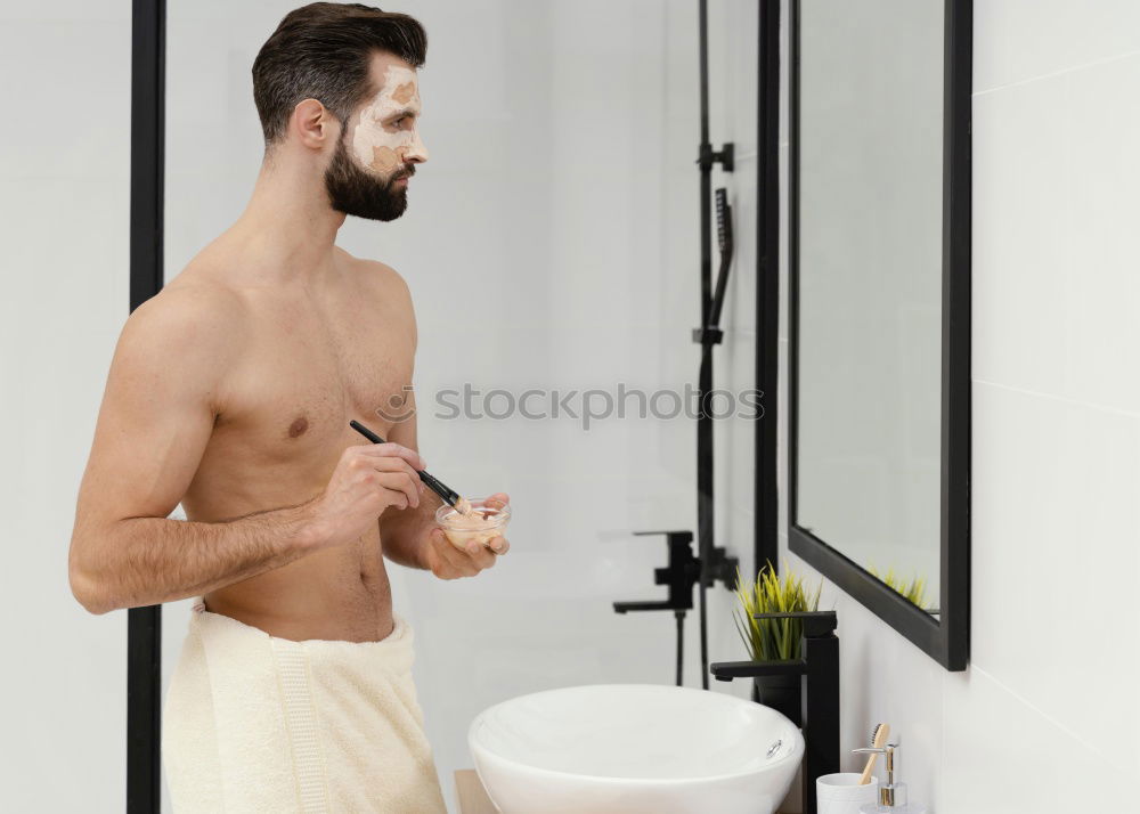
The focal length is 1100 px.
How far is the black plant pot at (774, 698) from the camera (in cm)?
156.5
